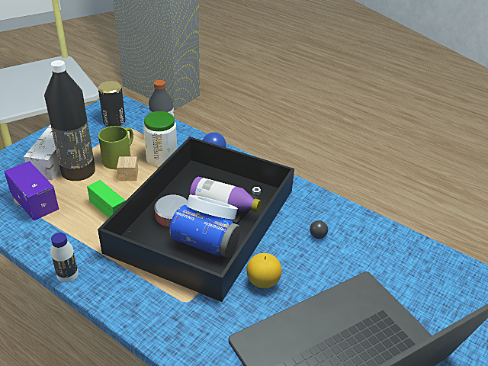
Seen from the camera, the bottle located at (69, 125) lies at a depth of 1.31 m.
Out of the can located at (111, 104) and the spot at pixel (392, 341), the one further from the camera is the can located at (111, 104).
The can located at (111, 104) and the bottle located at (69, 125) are 0.27 m apart.
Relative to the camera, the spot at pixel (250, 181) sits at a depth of 1.43 m.
